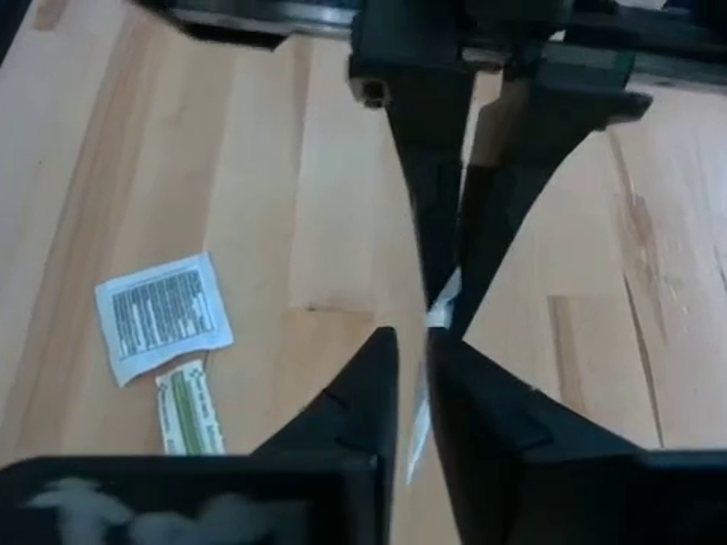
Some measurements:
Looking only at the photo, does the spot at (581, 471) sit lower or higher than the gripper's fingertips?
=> Lower.
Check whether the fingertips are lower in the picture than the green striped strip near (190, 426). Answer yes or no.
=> No.
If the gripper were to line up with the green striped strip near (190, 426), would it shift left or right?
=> Left.
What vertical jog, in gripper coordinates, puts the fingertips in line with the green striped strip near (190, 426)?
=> 8.2 centimeters down.
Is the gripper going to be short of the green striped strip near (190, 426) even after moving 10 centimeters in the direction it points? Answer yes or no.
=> No.
